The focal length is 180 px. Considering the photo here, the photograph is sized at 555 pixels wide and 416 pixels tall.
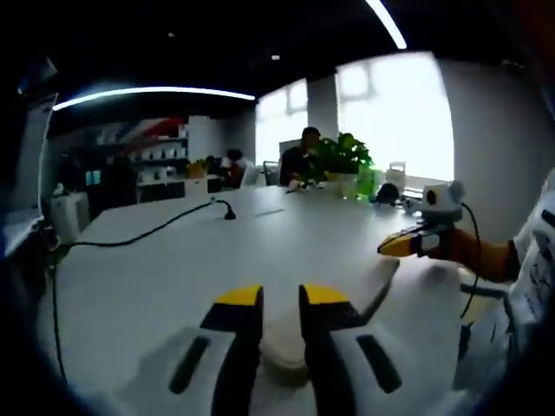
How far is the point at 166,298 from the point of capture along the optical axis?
0.598 ft

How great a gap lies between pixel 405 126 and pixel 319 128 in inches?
59.63

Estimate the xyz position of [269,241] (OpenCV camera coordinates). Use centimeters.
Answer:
(-3.0, 7.7, 39.4)

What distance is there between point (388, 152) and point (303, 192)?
180.9 centimetres

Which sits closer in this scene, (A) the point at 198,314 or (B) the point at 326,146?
(A) the point at 198,314

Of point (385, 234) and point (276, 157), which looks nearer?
point (385, 234)

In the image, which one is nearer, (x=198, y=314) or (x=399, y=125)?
(x=198, y=314)

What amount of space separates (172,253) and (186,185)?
103.89 inches

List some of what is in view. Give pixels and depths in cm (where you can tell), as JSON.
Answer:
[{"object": "long cream cutlery case", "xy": [286, 342], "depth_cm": 14.0}, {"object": "green plant", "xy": [342, 158], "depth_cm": 94.6}, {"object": "white table", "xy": [156, 269], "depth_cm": 24.5}, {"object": "black cable", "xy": [147, 234]}]

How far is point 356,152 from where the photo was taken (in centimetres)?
91.1

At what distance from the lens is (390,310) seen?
166 millimetres

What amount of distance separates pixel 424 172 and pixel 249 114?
14.412 feet

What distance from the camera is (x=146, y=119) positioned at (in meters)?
3.511

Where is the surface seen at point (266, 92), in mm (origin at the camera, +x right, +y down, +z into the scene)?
(-397, -2804, 3822)

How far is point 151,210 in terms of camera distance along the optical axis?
648 mm

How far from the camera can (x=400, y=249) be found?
0.209 m

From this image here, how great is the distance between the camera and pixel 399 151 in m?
1.999

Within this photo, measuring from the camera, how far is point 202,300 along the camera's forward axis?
19.5 centimetres
